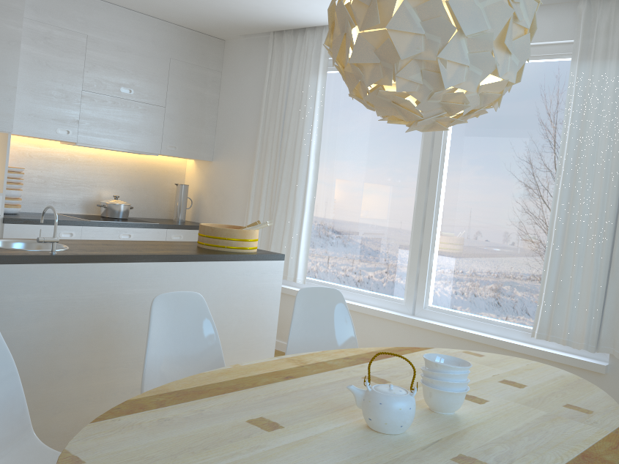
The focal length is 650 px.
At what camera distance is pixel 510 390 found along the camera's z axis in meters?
2.35

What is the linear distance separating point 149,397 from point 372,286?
329cm

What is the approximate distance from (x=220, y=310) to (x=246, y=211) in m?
2.08

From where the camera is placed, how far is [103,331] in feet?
10.4

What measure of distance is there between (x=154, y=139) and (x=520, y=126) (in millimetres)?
3060

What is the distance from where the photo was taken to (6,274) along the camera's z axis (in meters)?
2.79

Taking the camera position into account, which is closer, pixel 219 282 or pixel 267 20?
pixel 219 282

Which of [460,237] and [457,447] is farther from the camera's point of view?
[460,237]

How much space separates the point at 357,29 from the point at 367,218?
326 cm

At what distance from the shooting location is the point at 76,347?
3082 mm

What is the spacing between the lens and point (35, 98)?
4.79m

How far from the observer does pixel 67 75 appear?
495cm

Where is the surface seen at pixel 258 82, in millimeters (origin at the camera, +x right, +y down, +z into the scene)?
(-453, -1343, 5762)

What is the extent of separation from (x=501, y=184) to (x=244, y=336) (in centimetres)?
198

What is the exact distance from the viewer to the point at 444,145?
4.63m

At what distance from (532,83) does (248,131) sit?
2578 millimetres

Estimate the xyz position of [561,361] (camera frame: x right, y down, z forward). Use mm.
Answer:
(1515, 780, 3940)

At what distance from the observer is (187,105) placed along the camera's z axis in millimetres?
5844

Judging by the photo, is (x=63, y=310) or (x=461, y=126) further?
(x=461, y=126)

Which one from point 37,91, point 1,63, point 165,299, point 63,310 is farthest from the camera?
point 37,91

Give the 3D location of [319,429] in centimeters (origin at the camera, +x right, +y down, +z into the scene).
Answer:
(3, 53, 176)

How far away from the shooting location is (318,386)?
7.05 ft

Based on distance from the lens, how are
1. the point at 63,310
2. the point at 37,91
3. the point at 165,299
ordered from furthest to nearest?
the point at 37,91 > the point at 63,310 > the point at 165,299
